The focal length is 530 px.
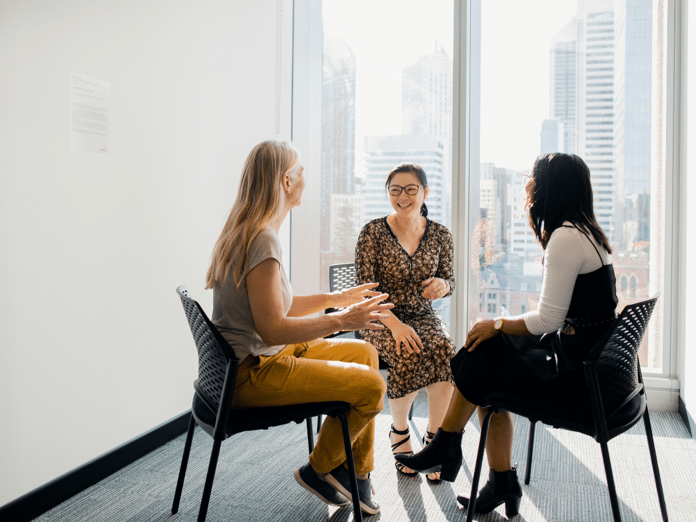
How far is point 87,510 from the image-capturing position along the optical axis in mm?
2020

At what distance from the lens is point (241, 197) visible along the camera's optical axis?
1799 mm

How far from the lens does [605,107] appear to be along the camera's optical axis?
343cm

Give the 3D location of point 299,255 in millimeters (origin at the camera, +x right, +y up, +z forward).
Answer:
(-358, 41, 3934)

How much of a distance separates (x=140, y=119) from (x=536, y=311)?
1.93 metres

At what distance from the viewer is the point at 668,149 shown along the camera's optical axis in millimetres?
3300

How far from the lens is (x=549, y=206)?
184cm

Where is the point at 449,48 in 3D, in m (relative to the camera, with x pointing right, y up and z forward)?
(0.70, 1.47, 3.68)

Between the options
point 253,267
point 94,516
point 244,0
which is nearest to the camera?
point 253,267

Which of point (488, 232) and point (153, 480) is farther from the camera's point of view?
point (488, 232)

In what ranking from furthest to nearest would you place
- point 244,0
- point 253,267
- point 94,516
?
1. point 244,0
2. point 94,516
3. point 253,267

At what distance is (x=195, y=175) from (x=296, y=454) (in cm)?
157

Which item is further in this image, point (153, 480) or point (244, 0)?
point (244, 0)

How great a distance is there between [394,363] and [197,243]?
131 cm

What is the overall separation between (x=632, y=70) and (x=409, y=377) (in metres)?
2.52

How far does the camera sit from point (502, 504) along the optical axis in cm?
206

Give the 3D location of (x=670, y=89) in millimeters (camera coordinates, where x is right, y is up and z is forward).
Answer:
(1997, 1065, 3294)

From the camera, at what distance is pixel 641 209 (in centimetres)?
340

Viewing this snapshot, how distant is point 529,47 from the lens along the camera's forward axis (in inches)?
140

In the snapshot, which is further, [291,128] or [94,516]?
[291,128]

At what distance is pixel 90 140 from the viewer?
2.18 meters

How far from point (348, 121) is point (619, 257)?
207cm

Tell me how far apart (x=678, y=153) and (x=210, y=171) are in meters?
2.85
